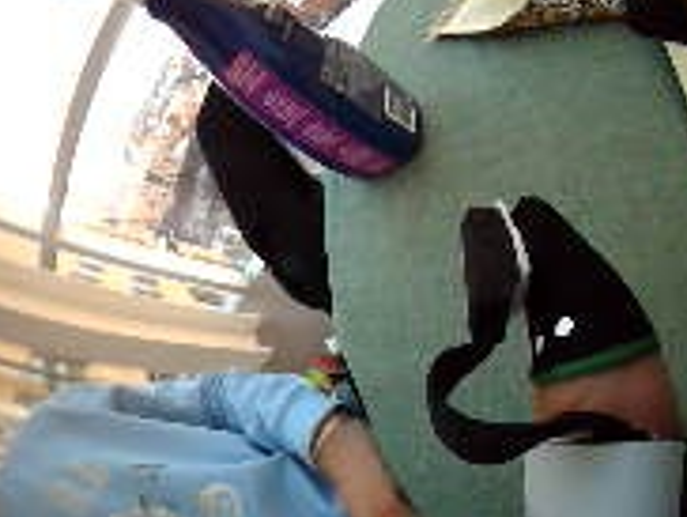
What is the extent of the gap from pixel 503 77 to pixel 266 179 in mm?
492

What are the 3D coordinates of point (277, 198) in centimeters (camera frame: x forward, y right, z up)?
(58.8, -13.7, 12.4)

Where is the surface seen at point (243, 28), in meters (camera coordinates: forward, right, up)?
(0.146, -0.064, 0.146)

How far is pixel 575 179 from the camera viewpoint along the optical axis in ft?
0.480

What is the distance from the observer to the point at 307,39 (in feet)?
0.549

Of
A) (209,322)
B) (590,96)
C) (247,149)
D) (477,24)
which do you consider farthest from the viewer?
(209,322)

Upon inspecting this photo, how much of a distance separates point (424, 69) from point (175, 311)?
1.471 metres

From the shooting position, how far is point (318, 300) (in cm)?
64.9

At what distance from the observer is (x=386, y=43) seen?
304mm

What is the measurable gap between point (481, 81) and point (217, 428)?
49.6 centimetres

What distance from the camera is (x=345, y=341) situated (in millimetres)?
254

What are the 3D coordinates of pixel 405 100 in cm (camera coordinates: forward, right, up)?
(23.2, 5.5, 13.9)

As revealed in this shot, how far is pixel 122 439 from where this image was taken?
0.797ft

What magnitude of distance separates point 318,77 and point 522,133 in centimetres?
14.9

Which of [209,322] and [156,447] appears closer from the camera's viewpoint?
[156,447]

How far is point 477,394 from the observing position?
0.542ft

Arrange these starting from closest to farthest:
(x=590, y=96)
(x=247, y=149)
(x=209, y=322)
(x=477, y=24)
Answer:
(x=590, y=96) → (x=477, y=24) → (x=247, y=149) → (x=209, y=322)

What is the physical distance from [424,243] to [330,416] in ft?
0.611

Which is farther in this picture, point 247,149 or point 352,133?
point 247,149

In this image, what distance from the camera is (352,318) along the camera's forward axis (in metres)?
0.254

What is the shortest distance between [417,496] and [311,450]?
11.7 cm

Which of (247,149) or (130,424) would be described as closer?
(130,424)

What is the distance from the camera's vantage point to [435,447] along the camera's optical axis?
6.86 inches
